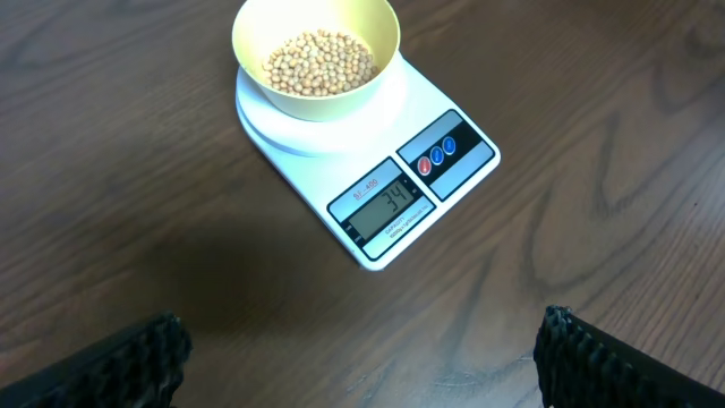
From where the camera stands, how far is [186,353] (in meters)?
0.098

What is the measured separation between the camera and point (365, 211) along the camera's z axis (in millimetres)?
276

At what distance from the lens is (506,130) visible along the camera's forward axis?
33.2 cm

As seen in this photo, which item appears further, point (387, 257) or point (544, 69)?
point (544, 69)

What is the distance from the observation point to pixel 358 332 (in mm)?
260

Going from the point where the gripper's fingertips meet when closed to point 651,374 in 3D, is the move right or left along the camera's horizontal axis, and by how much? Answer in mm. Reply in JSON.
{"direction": "right", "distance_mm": 51}

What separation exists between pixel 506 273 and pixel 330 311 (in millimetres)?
137

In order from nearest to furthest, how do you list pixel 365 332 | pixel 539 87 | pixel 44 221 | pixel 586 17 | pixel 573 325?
1. pixel 573 325
2. pixel 365 332
3. pixel 44 221
4. pixel 539 87
5. pixel 586 17

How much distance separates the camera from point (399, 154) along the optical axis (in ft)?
0.962

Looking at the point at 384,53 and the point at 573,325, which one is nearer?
the point at 573,325

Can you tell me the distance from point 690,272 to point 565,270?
0.333ft

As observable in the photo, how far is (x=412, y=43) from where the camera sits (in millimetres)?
369

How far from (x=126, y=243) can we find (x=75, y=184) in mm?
72

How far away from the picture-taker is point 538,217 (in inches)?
11.84

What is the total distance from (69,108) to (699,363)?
54.5 cm

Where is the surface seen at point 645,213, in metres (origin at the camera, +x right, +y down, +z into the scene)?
(0.235, 0.007, 0.306)

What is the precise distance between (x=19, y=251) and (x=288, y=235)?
20.0 centimetres

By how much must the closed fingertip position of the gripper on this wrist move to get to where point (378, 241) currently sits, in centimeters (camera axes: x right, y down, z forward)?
(1.1, -0.7, 17.5)

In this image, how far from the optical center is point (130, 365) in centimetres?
7.4

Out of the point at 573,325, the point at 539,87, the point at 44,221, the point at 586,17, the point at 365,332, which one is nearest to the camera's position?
the point at 573,325

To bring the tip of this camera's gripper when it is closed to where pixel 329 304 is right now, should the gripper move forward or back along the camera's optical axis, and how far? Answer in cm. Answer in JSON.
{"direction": "forward", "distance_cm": 17.2}

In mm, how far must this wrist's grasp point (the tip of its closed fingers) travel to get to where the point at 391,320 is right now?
177

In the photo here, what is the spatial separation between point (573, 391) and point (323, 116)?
0.750ft

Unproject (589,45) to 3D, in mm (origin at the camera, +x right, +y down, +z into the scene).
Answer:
(233, -165, 378)

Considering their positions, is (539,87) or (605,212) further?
(539,87)

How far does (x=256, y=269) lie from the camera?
0.274m

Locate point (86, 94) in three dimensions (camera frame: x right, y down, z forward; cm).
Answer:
(-25.3, -10.0, 32.9)
